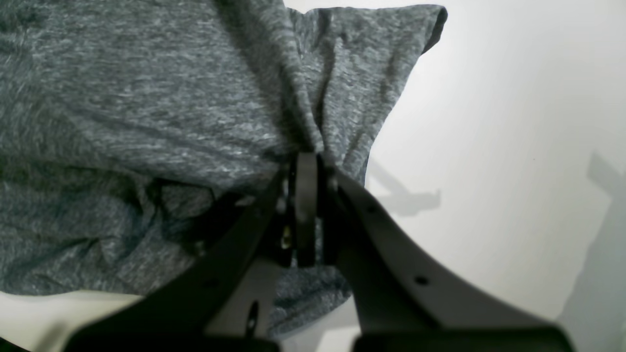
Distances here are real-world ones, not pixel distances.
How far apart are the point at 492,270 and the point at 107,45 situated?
12.44 inches

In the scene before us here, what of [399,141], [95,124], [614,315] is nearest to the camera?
[95,124]

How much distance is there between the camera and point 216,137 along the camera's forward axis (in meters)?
0.129

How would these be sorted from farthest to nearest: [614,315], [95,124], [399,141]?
[614,315], [399,141], [95,124]

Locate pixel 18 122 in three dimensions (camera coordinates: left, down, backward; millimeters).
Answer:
(136, -25, -121)

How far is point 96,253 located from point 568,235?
0.373m

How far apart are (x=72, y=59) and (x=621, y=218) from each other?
472 millimetres

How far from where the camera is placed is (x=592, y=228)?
263mm

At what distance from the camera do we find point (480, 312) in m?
0.049

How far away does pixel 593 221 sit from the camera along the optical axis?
26.3 centimetres

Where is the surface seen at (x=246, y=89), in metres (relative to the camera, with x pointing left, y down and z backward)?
(0.034, -0.044, -0.137)

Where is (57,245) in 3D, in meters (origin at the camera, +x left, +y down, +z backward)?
(0.126, 0.034, -0.130)

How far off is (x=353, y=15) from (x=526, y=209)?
0.743 ft

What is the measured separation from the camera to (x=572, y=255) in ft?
0.845

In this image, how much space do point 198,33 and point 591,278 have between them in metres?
0.401

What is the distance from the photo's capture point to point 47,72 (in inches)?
4.86

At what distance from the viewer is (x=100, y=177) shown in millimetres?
131

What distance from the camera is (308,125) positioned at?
127 mm

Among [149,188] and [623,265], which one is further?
[623,265]

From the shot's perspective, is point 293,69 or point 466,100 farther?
point 466,100

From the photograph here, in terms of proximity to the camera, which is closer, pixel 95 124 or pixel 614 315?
pixel 95 124

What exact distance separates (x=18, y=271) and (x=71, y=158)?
0.223 feet

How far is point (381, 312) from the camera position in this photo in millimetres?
67
